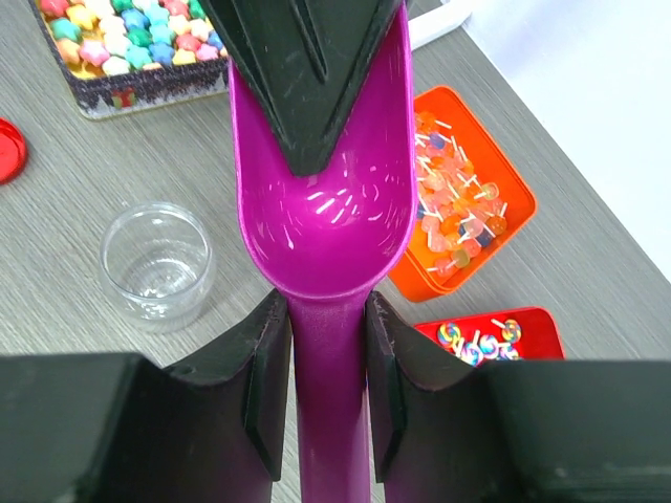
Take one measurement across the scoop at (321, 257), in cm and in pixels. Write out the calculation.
Real span ~ 4.7 cm
Endpoints: (254, 261), (401, 253)
Span in pixels = sqrt((401 - 254)**2 + (261 - 253)**2) = 147 px
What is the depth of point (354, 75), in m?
0.127
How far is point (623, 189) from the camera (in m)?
0.569
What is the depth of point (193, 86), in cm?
39.9
